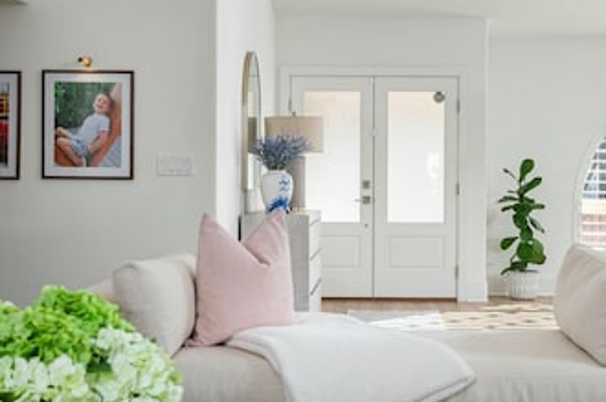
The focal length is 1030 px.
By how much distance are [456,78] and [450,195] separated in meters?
1.03

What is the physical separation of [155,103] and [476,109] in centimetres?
410

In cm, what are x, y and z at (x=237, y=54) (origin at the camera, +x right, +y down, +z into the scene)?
(-40, -91, 636)

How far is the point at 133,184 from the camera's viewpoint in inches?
215

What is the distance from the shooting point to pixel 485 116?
349 inches

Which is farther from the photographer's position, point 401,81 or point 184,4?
point 401,81

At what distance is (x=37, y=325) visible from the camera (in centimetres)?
134

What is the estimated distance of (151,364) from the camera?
1.41 metres

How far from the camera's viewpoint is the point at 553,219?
9.47 metres

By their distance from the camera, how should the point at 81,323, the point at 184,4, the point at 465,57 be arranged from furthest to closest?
the point at 465,57 → the point at 184,4 → the point at 81,323

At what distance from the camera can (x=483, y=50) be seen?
886 cm

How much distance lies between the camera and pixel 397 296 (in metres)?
9.04

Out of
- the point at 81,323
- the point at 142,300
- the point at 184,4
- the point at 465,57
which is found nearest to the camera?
the point at 81,323

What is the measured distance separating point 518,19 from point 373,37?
1.28m

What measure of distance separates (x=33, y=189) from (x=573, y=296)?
2.96 metres

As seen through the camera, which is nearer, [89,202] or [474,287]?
[89,202]

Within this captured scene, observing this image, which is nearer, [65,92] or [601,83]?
[65,92]

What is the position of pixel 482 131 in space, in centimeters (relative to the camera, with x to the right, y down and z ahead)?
(155, -60, 883)

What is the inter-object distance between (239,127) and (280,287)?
106 inches

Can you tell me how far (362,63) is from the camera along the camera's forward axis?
8.95 m

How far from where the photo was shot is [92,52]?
17.8 ft

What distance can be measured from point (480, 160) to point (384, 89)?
3.42 feet

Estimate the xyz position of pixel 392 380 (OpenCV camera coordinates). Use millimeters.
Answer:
(291, 583, 3368)
